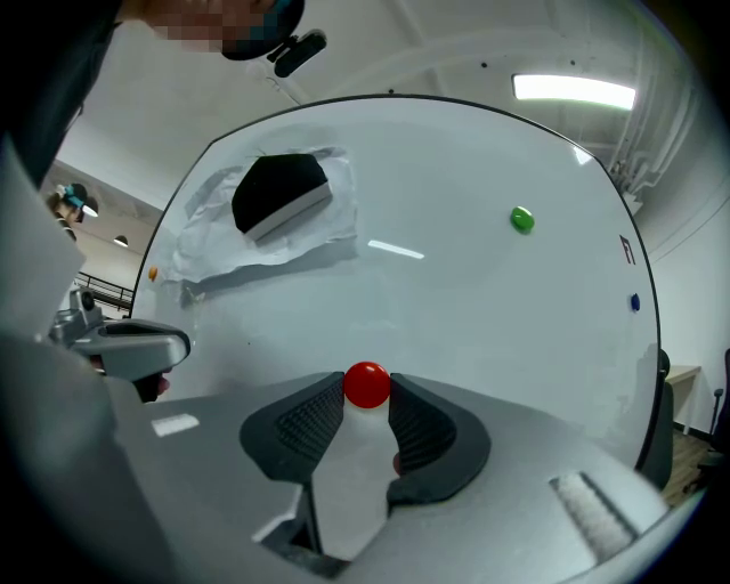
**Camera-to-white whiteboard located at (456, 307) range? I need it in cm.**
13.9

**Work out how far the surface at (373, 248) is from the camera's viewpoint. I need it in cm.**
16.1

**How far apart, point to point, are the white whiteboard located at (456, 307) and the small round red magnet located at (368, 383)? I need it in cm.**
9.6

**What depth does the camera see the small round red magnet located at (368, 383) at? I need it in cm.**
10.3

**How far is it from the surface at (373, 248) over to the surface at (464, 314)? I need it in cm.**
10.2

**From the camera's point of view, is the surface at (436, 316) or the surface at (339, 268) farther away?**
surface at (339, 268)

